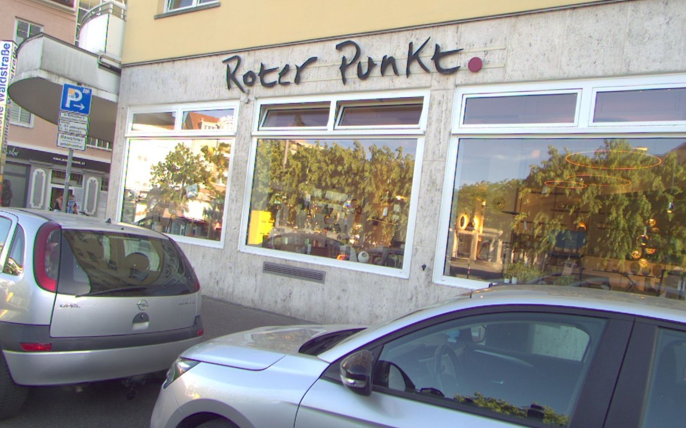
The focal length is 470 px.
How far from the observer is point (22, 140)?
24.1 m

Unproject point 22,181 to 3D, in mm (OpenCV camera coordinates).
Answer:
(-16257, -1591, 24336)

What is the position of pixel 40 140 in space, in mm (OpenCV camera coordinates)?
(-15382, -3583, 24504)

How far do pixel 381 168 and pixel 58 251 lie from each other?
9623mm

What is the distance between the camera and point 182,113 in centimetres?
938

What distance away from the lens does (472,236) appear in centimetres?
2019

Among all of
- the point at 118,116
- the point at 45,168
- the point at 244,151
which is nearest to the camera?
the point at 244,151

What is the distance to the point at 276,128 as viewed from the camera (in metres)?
8.10

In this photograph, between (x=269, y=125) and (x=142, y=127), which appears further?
(x=142, y=127)

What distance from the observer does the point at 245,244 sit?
826 cm

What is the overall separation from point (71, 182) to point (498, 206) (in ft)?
76.7

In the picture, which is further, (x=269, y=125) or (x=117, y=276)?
(x=269, y=125)

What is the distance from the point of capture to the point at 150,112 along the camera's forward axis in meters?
9.93

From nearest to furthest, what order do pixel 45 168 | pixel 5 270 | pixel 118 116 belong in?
pixel 5 270 < pixel 118 116 < pixel 45 168

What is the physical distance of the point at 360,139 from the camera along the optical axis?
7204mm

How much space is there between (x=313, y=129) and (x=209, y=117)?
224 inches

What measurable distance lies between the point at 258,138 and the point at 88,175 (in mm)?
21361

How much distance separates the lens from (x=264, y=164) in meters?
8.61

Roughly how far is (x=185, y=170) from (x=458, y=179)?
743 cm

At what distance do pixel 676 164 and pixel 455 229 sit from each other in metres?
8.04

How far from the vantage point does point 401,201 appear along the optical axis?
79.0 feet

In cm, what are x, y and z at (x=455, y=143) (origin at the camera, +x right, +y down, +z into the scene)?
(153, -91, 643)

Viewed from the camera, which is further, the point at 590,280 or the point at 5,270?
the point at 590,280
